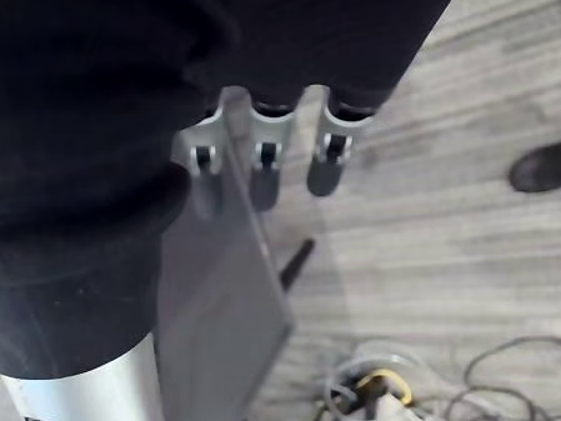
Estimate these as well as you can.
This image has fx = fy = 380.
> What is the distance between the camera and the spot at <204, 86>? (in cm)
Judging by eye, the spot at <204, 86> is 6.1 cm from the camera.
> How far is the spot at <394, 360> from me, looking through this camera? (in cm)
The photo places the spot at <394, 360> at a depth of 82.2 cm.
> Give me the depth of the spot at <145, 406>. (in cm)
The spot at <145, 406> has a depth from the camera of 6.9 cm.
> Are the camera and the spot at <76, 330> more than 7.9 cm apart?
nope
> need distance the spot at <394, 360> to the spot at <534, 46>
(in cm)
Between the spot at <394, 360> and the spot at <534, 46>, the distance is 62.7 cm.
